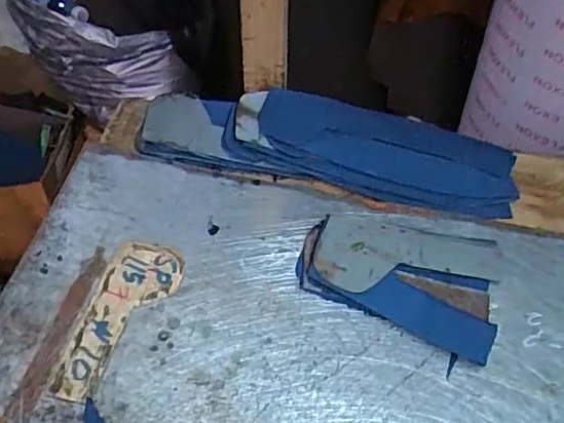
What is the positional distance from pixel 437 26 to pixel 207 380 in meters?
1.029

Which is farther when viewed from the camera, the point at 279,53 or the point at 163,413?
the point at 279,53

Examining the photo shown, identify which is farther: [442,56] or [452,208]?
[442,56]

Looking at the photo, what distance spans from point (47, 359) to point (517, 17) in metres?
0.644

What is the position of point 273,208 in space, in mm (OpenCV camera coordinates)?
(-7, -2, 484)

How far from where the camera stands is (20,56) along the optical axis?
57.22 inches

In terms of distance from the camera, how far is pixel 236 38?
1302 millimetres

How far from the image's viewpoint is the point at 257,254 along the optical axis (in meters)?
0.459

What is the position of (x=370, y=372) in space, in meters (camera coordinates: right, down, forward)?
(0.061, 0.110, 0.402)

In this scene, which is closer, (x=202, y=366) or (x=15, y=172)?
(x=202, y=366)

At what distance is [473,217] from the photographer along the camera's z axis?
0.480 m

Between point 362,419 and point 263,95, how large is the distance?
27.4 centimetres

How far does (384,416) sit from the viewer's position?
1.264 ft

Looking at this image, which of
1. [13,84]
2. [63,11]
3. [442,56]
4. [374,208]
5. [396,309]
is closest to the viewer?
[396,309]

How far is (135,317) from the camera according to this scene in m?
0.426

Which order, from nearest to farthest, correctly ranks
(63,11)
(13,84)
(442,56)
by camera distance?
(63,11), (442,56), (13,84)

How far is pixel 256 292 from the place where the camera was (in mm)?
437

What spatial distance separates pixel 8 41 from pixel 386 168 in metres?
1.342

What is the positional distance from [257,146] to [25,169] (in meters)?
1.116

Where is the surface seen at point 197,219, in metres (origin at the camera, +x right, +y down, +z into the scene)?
(-0.069, 0.006, 0.477)

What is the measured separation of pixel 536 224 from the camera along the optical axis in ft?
1.583

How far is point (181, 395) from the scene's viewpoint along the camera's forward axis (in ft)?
1.285

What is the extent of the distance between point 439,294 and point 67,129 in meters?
1.210
